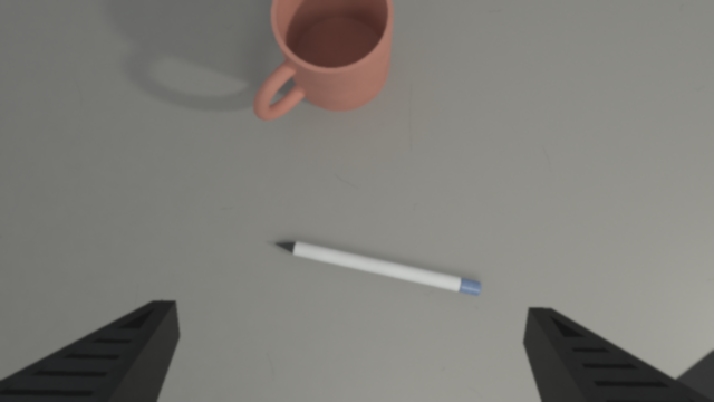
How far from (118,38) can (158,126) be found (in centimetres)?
7.5

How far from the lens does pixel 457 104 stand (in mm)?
440

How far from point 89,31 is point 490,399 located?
394mm

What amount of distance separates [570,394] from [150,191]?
15.42 inches

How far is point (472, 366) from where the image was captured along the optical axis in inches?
16.50

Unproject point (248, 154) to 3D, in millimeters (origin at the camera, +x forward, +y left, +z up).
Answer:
(441, 79, 34)

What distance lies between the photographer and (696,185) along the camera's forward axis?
429 millimetres

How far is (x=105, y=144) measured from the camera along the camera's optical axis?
17.50 inches

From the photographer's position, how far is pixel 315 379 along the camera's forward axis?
0.421 meters

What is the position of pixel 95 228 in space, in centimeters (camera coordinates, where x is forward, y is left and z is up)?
(43.8, 18.8, -2.0)

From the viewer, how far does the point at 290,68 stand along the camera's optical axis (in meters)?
0.369

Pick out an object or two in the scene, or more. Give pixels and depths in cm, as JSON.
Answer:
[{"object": "mug", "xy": [328, 46], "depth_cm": 44.4}, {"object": "pen", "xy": [383, 267], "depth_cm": 41.9}]

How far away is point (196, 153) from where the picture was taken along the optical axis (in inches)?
17.39

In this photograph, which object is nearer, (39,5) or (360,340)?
(360,340)

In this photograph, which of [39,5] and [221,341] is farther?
[39,5]

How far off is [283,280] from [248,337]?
0.047 metres

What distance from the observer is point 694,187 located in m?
0.429
